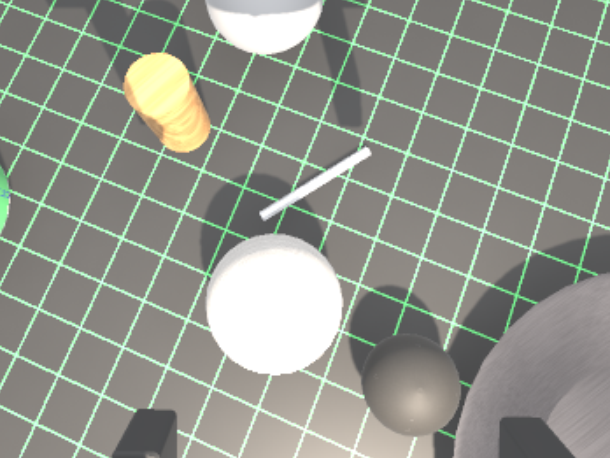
(1) Find the depth of the ball at 274,304. In centimetres, please. Reply in plain English.
Solution: Estimated at 21.1 cm.
(2) how far is the cylinder at 167,100 from the ball at 274,304 in real life
In centimetres, please. Reply in plain English.
Solution: Around 9.1 cm.
(3) What's the depth to the point at 270,429? In centimetres, please. Reply in plain English.
Solution: Close to 26.0 cm.
(4) depth from camera for the cylinder at 167,100
In centimetres, please. Reply in plain English.
Solution: Estimated at 22.1 cm.
(5) Give me the range from the camera to the point at 570,344. In centimetres, please. Reply in plain English.
Solution: Roughly 25.6 cm from the viewpoint.
(6) Guess how far the point at 74,332 is from the lens. In centimetres, please. Reply in plain English.
Solution: Depth: 26.4 cm.
(7) How far is the point at 570,344 from the point at 405,236? In centimetres, please. Reply in plain English.
Solution: About 8.2 cm, straight-line.
(8) distance camera the point at 439,190
In centimetres, please. Reply in plain English.
Solution: Roughly 27.5 cm from the viewpoint.
